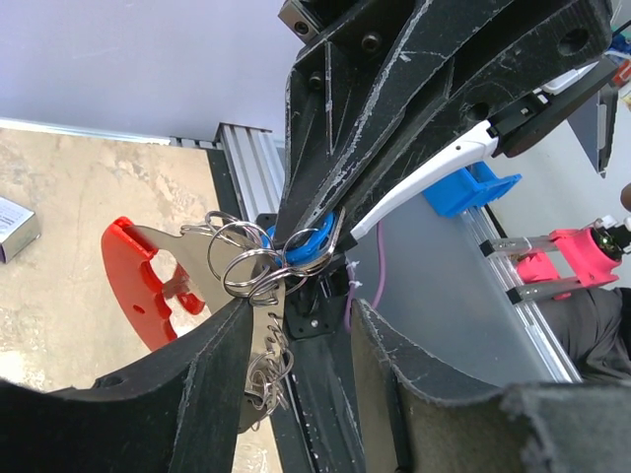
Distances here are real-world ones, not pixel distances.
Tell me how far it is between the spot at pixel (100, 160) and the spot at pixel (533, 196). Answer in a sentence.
I'd say 2180 mm.
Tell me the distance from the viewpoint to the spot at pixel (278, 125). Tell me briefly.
722 mm from the camera.
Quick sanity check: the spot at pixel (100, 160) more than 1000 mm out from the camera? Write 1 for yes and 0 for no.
0
